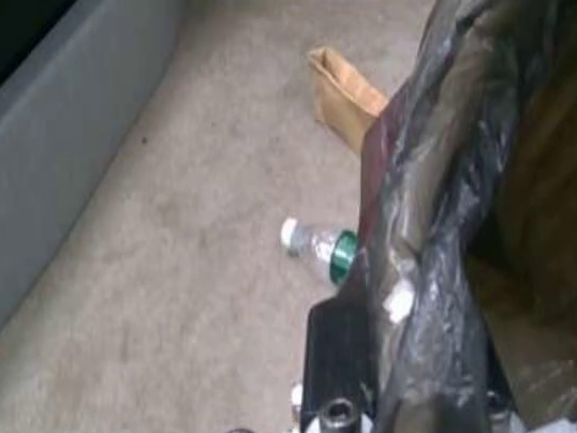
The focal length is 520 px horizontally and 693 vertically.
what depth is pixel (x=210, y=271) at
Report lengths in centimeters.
74.9 centimeters

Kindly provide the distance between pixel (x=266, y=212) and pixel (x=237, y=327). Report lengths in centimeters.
16.7 centimeters

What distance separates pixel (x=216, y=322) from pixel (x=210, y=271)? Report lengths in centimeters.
7.0 centimeters

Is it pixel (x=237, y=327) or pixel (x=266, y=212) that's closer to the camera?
pixel (x=237, y=327)

